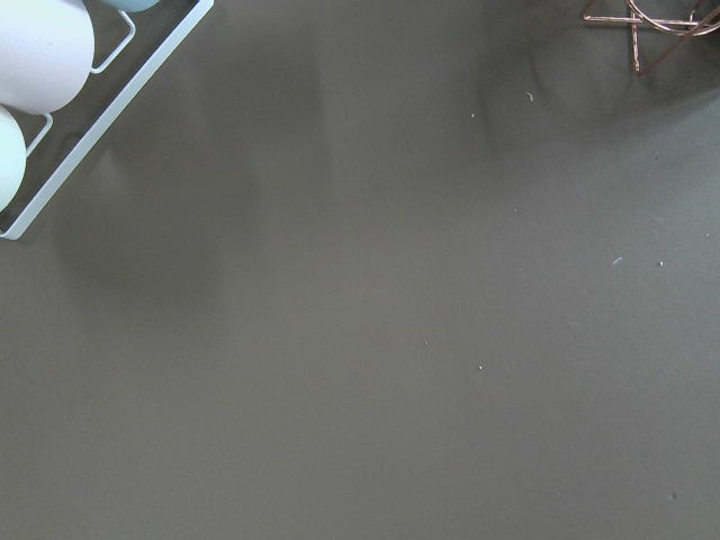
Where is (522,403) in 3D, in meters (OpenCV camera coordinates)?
(0.114, 0.091, 0.367)

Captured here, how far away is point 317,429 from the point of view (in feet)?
1.180

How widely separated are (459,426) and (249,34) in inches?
12.66

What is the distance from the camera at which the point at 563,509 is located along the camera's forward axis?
0.361 m

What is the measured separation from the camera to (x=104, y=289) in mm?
363

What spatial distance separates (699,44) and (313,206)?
32.3cm

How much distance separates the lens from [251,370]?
36.2cm

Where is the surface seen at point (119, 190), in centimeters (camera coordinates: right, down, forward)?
(-17.0, -5.8, 37.1)

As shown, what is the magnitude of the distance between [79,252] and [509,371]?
0.312 m

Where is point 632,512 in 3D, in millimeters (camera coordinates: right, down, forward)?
(189, 167, 362)

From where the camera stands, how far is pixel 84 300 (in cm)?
36.2

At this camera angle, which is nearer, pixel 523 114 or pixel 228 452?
pixel 228 452

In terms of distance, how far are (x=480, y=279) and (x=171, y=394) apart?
230 millimetres

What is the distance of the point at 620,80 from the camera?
394 mm

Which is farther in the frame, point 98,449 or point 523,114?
point 523,114

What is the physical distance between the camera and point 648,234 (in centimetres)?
38.3

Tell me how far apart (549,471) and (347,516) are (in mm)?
143

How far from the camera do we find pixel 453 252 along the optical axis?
1.233 feet

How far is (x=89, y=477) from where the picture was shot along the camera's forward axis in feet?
1.148

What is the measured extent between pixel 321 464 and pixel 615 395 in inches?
8.37
